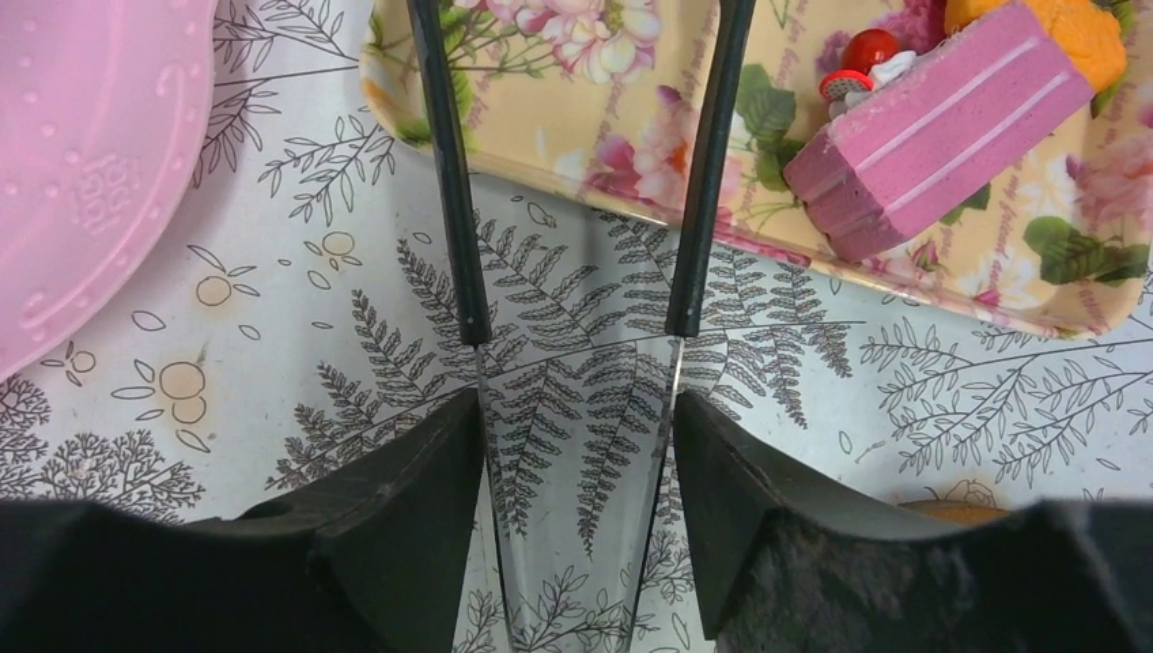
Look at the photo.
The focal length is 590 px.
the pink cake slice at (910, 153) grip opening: 0.033 metres.
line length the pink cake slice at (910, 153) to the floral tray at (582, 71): 0.087 metres.
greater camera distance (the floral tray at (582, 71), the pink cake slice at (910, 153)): The floral tray.
